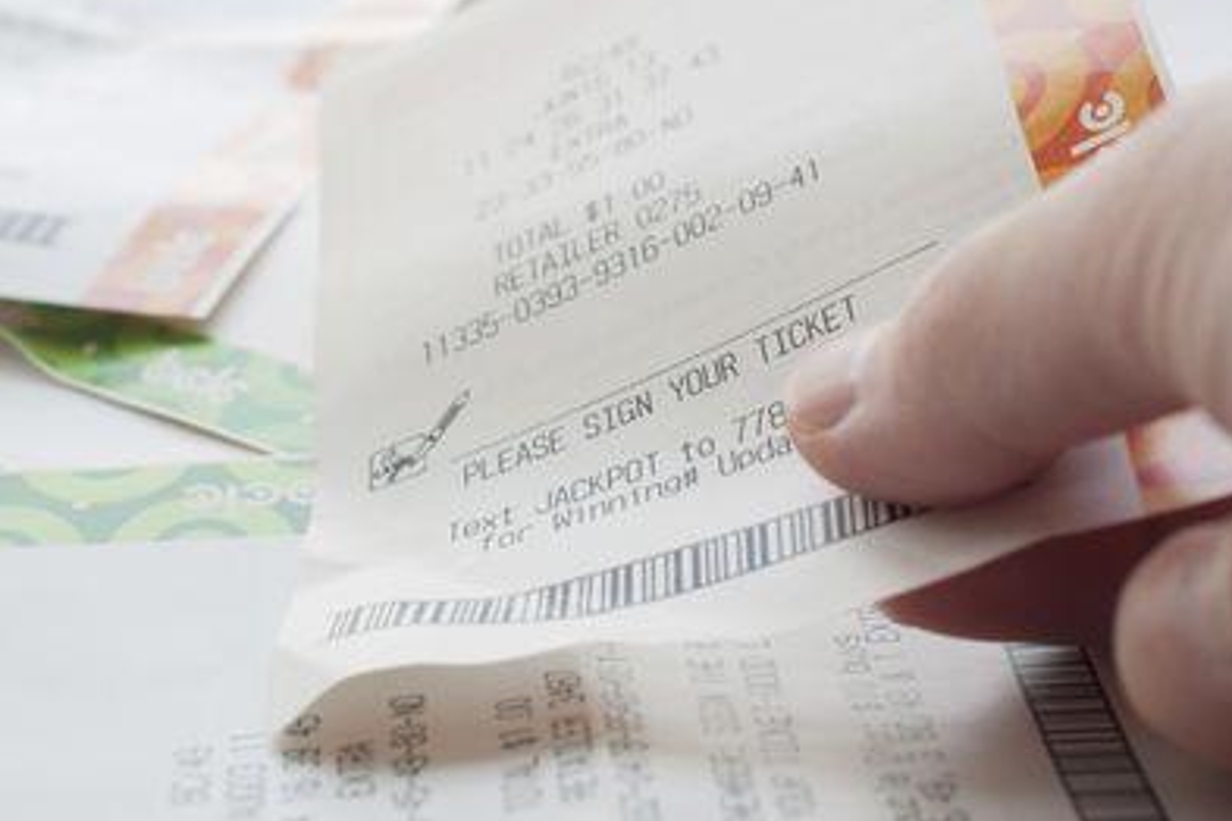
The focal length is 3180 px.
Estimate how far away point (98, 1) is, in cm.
39.4
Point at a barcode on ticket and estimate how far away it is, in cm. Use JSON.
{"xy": [641, 571], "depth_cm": 26.8}
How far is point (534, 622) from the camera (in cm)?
26.7
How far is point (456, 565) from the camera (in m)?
0.28
